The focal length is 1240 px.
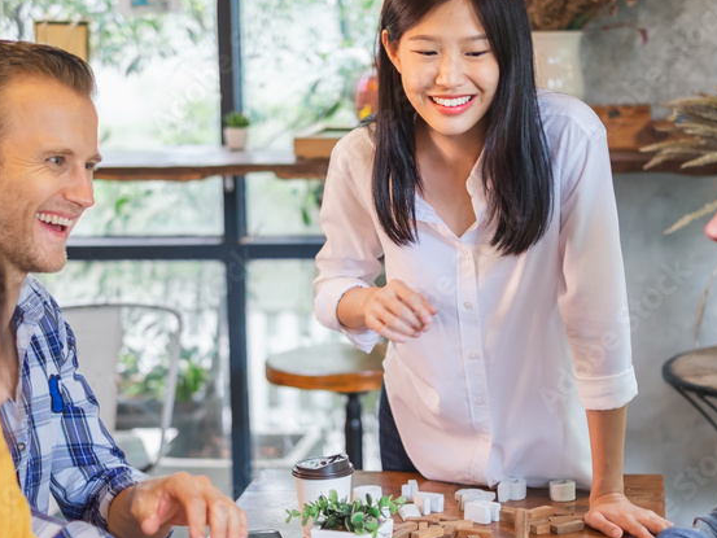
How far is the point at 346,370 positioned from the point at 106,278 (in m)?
1.10

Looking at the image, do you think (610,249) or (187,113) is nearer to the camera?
(610,249)

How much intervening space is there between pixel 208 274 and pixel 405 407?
6.25 feet

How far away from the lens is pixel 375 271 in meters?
2.26

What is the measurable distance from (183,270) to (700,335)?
1.62 m

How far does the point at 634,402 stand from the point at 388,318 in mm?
1988

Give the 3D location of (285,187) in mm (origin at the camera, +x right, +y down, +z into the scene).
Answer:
(-233, -261, 3965)

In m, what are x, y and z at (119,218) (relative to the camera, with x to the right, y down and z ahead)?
(-0.78, -0.17, 4.02)

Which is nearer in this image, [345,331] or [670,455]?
[345,331]

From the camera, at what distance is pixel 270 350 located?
4046mm

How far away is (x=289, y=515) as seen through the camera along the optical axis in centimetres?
177

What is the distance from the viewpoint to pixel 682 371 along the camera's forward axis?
10.0 ft

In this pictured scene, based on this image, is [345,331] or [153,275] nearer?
[345,331]

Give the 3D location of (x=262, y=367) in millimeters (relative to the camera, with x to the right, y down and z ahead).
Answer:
(-317, 325, 4062)

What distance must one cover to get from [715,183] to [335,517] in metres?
2.31

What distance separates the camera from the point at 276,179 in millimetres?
3961

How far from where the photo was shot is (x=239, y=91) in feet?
12.9

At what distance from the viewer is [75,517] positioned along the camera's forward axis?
183 centimetres

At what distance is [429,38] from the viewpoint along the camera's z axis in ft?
6.30

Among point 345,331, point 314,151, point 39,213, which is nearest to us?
point 39,213

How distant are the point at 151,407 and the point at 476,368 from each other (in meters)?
2.25

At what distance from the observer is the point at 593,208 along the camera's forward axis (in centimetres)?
197

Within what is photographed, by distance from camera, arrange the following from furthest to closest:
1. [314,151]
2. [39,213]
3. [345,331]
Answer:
[314,151] > [345,331] > [39,213]
